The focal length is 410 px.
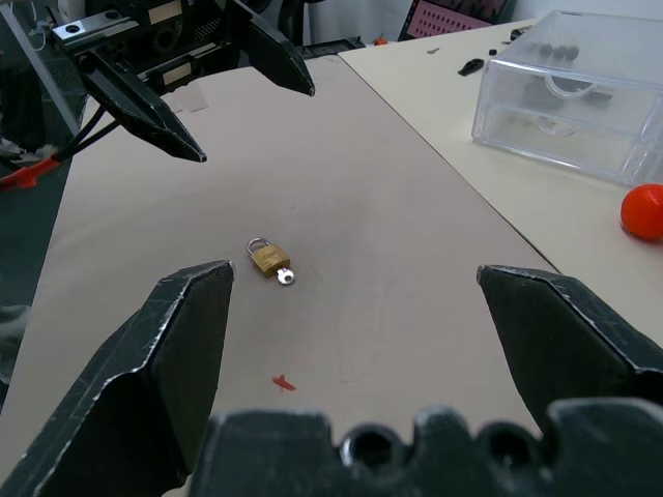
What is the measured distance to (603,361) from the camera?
0.062 metres

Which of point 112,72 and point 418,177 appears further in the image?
point 418,177

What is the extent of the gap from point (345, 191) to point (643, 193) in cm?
23.1

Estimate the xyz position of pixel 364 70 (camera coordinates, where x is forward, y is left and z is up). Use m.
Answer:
(0.594, -0.054, 0.258)

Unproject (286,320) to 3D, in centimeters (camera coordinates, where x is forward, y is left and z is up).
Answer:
(27.3, 2.7, -4.9)

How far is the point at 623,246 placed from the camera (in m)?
0.312

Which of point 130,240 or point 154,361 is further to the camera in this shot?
point 130,240

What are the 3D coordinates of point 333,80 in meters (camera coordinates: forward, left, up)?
(0.582, -0.008, 0.239)

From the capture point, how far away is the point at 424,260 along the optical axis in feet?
1.012

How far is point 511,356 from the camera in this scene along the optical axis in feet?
0.292

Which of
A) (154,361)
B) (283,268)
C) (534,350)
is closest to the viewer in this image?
(154,361)

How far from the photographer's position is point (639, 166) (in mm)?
352

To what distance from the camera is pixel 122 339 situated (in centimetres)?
6.2

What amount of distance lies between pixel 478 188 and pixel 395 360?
204 millimetres

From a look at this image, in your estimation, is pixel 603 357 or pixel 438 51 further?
pixel 438 51

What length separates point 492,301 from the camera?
0.097 m

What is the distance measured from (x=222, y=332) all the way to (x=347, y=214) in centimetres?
26.2

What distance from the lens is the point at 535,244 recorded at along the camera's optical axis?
0.318 m

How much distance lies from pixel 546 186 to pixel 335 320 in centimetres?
24.9

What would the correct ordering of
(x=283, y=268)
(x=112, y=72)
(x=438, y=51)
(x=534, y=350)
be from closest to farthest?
1. (x=534, y=350)
2. (x=112, y=72)
3. (x=283, y=268)
4. (x=438, y=51)

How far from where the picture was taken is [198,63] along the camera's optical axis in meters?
0.235

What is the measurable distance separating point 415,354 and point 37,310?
0.898ft

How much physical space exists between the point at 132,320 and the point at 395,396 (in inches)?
7.54
